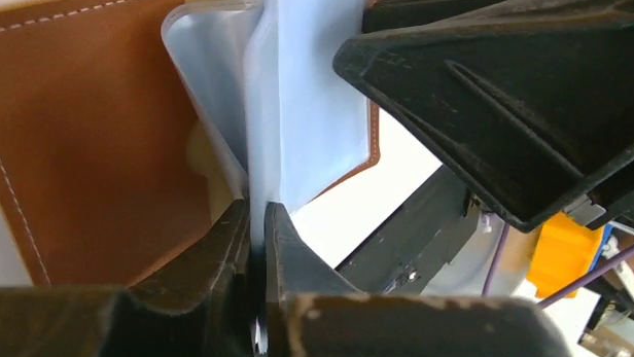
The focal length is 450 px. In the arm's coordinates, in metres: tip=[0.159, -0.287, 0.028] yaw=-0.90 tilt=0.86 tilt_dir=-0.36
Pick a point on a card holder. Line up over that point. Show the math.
Card holder: at (111, 180)
Spot straight below the gripper: (233, 191)
Gap right in the image ≈ -0.041 m
Gap up in the image ≈ 0.020 m
Image right, in the arm's axes = (cos(yaw), sin(yaw)) = (cos(-0.90), sin(-0.90)) = (0.622, -0.783)
Image up, in the arm's axes = (-sin(yaw), cos(yaw)) = (0.783, 0.622)
Move = gap right × image right + gap up × image up = -0.041 × (0.622, -0.783) + 0.020 × (0.783, 0.622) = (-0.010, 0.045) m
Target = tip + move = (0.159, -0.287) + (-0.010, 0.045) = (0.149, -0.242) m
Length of the move = √((-0.010)² + 0.045²) = 0.046 m
Lined up before the move (within 0.02 m)? 0.046 ≥ 0.02, so no
